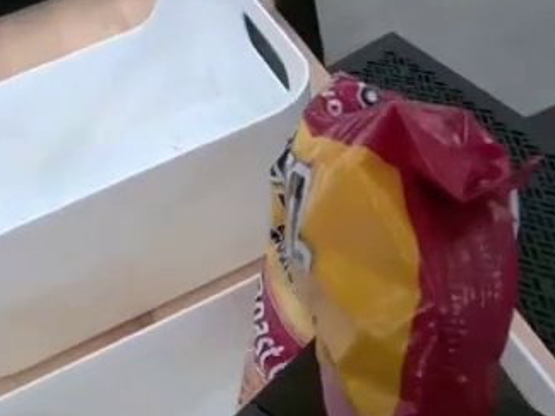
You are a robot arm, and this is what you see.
The orange Maruchan packet at pixel (389, 274) within 9.6 centimeters of the fingers' ends? Return a boolean. Answer: True
